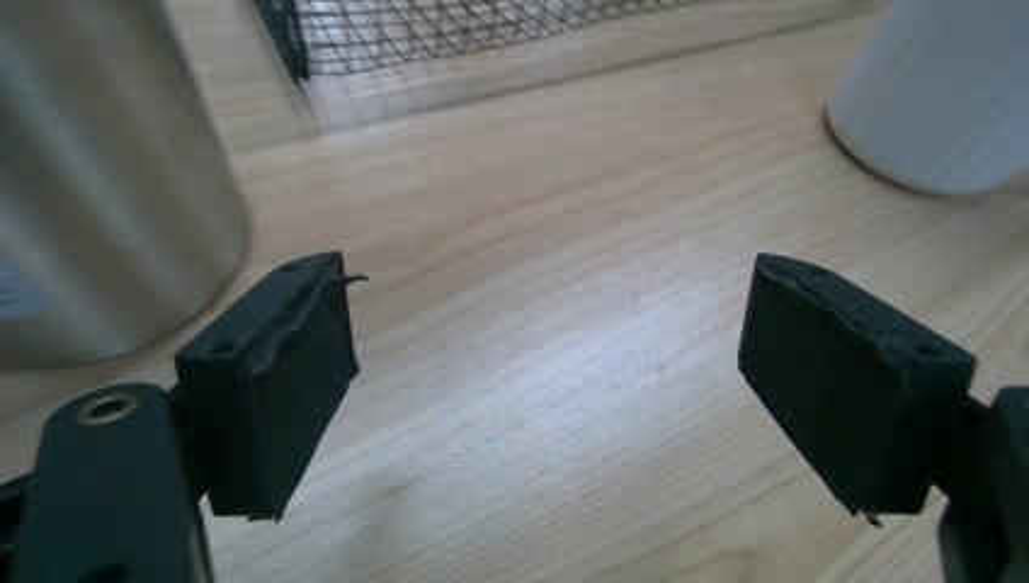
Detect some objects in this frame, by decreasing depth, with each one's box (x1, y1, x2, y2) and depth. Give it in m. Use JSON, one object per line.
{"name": "white cup", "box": [828, 0, 1029, 194], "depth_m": 0.206}
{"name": "silver metal container", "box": [0, 0, 248, 369], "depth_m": 0.119}

